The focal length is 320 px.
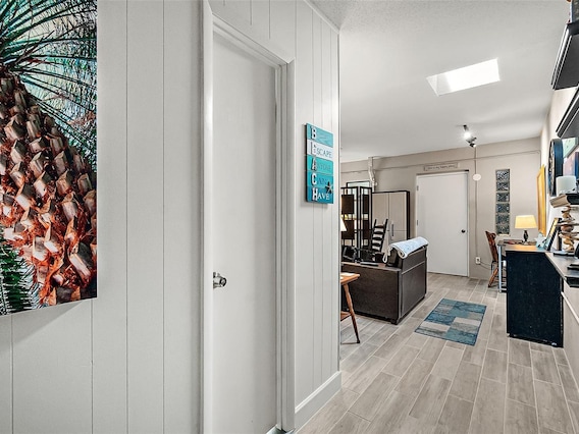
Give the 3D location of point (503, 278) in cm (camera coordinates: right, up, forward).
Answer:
(381, -110, 590)

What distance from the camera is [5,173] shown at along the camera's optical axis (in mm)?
750

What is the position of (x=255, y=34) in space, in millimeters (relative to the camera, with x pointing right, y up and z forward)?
(-167, 887, 1551)

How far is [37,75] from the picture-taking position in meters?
0.81

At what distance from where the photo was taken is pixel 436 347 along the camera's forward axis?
302 cm

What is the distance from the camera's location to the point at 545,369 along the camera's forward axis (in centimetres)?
266

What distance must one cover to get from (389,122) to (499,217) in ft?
10.4

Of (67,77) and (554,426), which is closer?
(67,77)

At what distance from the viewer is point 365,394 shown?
2.24m

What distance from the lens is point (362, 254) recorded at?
6476 mm

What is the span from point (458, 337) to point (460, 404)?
127 centimetres

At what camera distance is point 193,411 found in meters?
1.24

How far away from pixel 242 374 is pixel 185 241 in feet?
2.74

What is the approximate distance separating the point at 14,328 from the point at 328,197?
1.70 meters

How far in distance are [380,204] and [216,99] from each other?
649 cm

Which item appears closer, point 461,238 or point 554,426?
point 554,426

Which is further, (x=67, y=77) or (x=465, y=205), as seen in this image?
(x=465, y=205)

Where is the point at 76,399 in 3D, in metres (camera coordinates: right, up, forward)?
(-0.61, -0.53, 0.90)

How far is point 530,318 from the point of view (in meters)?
3.22

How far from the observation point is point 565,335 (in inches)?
116

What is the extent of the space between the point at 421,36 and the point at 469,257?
520 centimetres

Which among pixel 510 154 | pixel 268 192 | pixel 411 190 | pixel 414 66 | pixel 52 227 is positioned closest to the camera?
pixel 52 227

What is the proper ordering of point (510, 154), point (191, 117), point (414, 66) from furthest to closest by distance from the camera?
point (510, 154) → point (414, 66) → point (191, 117)
